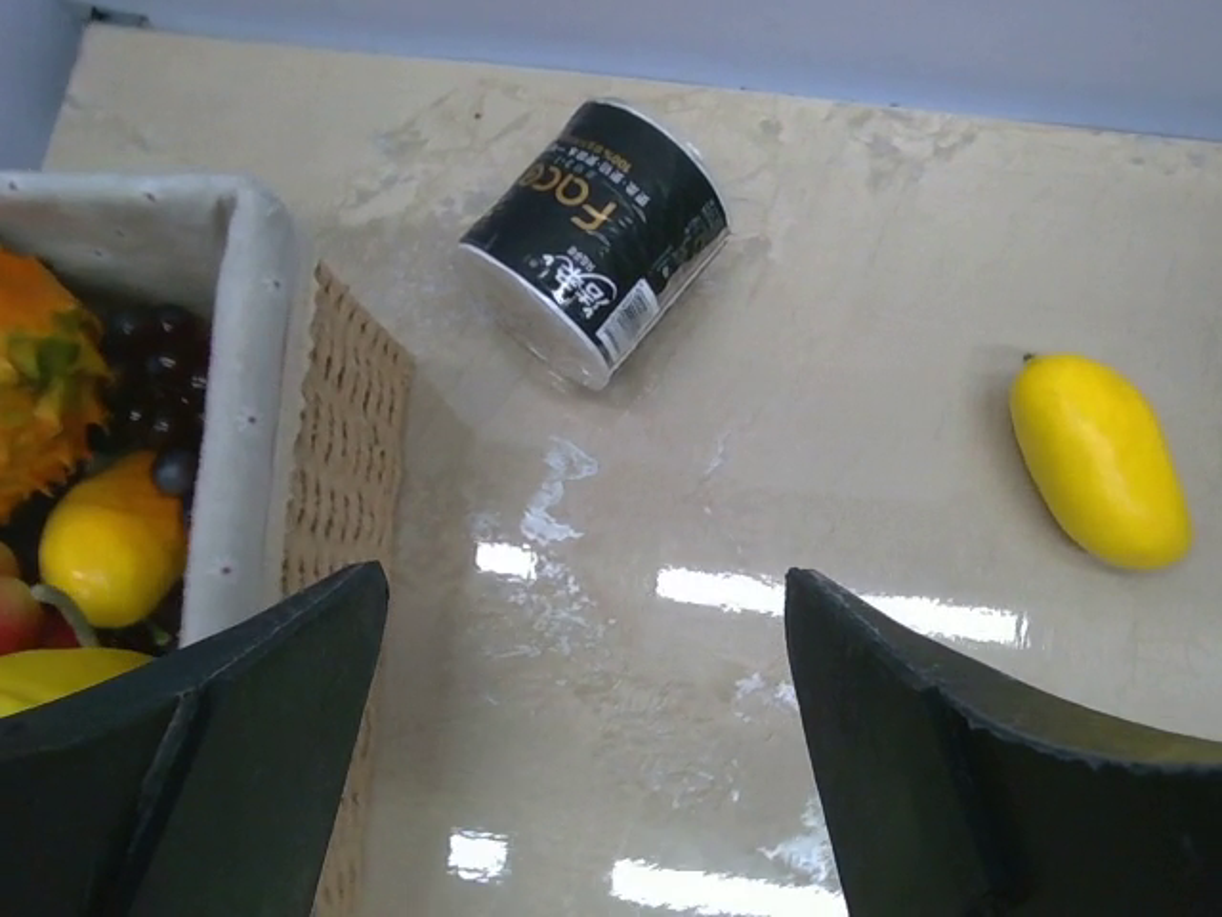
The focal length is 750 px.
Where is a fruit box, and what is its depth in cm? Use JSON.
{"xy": [201, 243], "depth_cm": 27.6}
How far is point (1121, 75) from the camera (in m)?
0.421
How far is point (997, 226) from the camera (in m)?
0.437
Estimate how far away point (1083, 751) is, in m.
0.063
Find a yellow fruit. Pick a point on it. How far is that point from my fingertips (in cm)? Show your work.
Where the fingertips would meet: at (581, 587), depth ≈ 14.8 cm
Yellow fruit: at (1089, 434), depth ≈ 35.7 cm
Forward = object depth - fingertip depth = 35.7 - 14.8 = 20.9 cm
Right of the fingertips ≈ 23.4 cm
Down from the fingertips ≈ -3.9 cm
Total distance = √(forward² + right² + down²) = √(20.9² + 23.4² + (-3.9)²) = 31.6 cm
